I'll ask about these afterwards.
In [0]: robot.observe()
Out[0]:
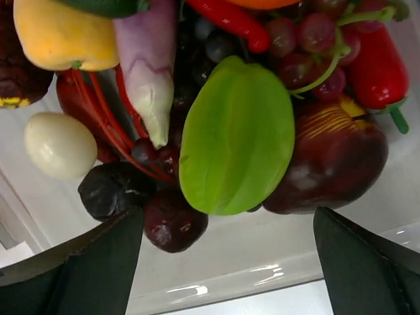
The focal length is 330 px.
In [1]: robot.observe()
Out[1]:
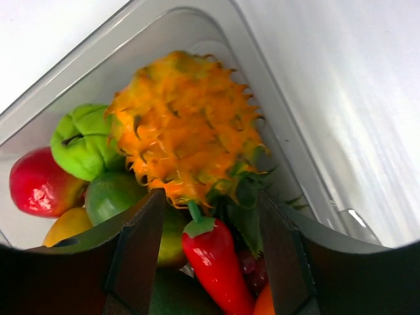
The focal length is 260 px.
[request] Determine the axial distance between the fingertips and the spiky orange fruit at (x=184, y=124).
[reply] Roughly 2.9 cm.
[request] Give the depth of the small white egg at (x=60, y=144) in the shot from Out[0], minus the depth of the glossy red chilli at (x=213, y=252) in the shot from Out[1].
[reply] 7.0 cm.
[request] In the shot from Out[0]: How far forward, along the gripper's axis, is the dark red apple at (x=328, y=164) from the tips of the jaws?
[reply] Roughly 3.5 cm.
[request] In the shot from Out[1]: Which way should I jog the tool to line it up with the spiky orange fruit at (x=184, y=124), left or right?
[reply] Left.
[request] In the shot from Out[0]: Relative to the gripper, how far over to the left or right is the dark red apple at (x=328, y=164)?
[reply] Right by 5.4 cm.
